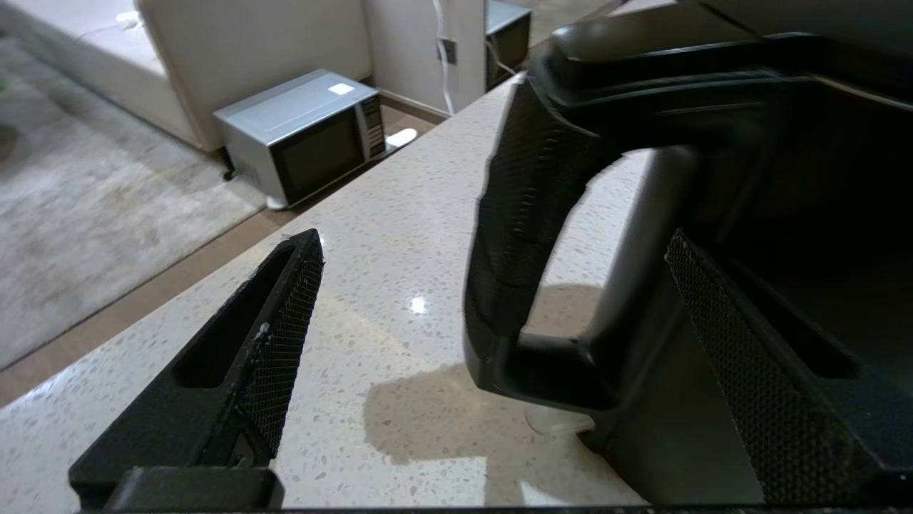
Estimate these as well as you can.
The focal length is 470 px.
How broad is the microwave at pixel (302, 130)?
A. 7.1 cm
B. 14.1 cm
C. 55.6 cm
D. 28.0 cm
C.

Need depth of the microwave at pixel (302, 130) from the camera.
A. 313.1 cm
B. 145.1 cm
B.

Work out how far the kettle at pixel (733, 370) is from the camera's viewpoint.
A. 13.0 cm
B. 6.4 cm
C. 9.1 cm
C.

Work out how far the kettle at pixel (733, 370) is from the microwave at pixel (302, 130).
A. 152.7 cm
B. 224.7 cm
A.

